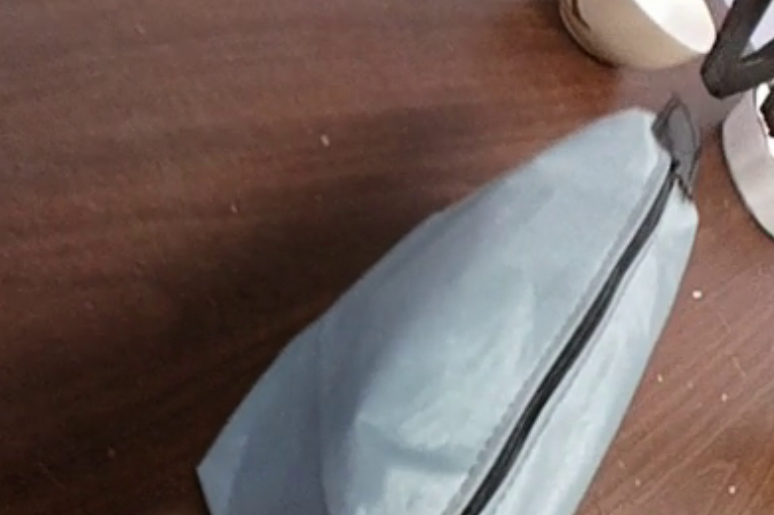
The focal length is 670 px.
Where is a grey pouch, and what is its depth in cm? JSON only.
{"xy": [410, 456], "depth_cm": 13.5}
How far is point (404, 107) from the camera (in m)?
0.30
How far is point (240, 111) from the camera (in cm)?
25.6
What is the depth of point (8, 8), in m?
0.22
